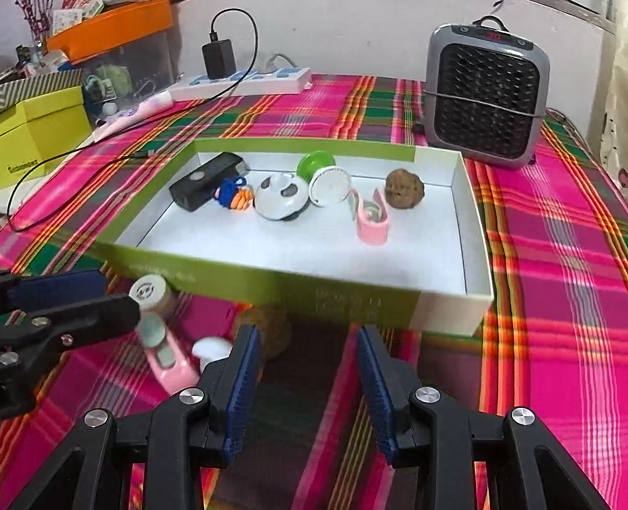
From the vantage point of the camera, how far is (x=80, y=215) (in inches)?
10.92

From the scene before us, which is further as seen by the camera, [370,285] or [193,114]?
[193,114]

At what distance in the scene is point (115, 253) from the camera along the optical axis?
0.186 meters

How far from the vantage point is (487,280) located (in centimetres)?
14.6

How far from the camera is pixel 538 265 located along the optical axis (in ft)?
0.631

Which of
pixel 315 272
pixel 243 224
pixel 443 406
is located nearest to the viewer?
pixel 443 406

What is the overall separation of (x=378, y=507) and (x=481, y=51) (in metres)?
0.321

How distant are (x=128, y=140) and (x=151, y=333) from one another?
364mm

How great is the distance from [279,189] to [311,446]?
17.2cm

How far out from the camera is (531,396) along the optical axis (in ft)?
0.435

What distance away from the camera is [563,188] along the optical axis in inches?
10.13

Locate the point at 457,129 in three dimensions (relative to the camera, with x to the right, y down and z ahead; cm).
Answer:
(13.4, -11.6, 26.8)

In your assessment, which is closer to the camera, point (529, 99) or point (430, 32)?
point (529, 99)

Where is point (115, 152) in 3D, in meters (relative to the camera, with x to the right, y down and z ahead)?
(-0.271, -0.140, 0.370)

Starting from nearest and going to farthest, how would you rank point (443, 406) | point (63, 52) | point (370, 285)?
point (443, 406), point (370, 285), point (63, 52)

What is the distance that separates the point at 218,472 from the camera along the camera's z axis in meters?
0.122

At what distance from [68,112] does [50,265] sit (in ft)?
1.123

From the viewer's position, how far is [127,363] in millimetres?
163

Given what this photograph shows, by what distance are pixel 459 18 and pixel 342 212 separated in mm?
499

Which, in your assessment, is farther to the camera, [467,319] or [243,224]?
[243,224]

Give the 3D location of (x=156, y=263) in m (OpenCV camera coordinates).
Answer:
(-0.094, 0.005, 0.179)

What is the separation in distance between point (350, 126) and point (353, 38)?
31.5cm

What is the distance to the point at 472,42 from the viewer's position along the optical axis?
20.9 cm
